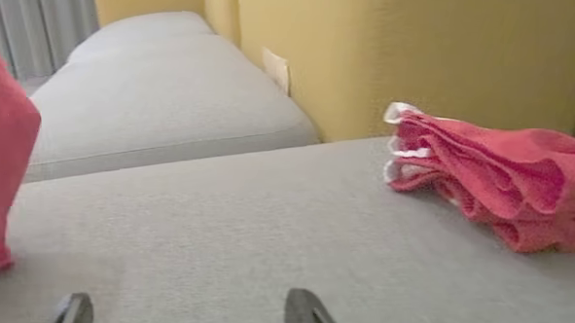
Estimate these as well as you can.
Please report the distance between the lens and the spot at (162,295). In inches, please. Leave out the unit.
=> 10.3
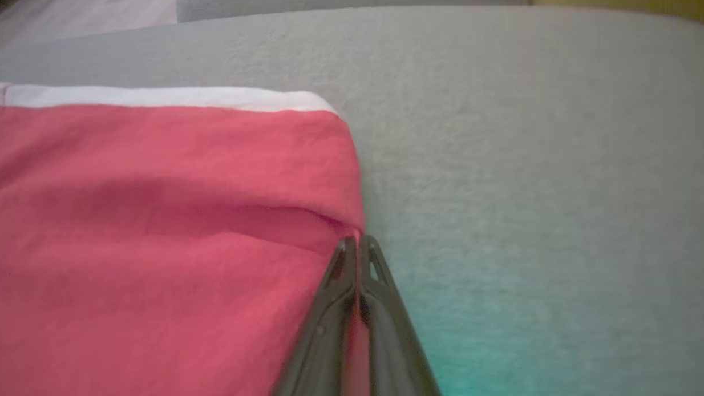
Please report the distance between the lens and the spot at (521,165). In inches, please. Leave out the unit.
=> 5.8
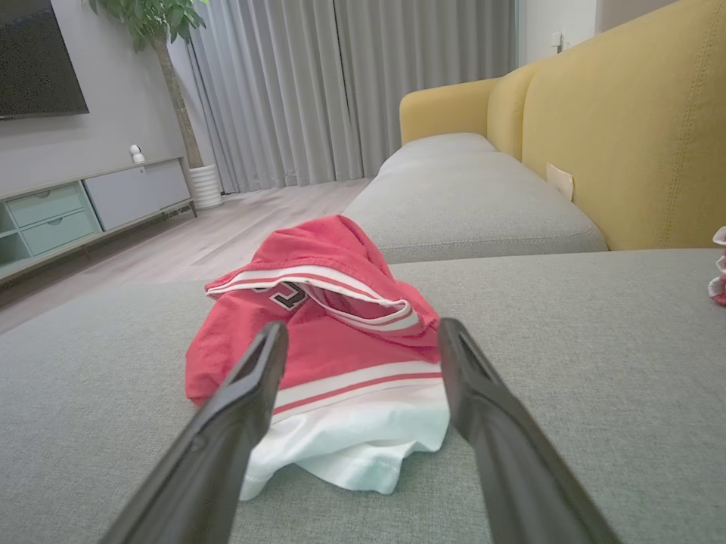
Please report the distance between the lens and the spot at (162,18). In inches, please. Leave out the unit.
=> 115.6
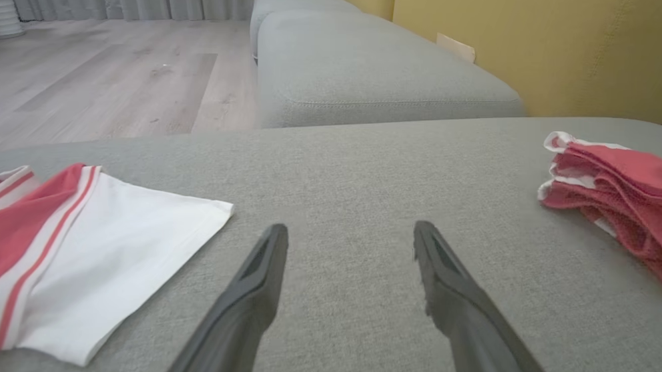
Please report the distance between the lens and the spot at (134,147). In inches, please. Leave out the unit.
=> 13.8
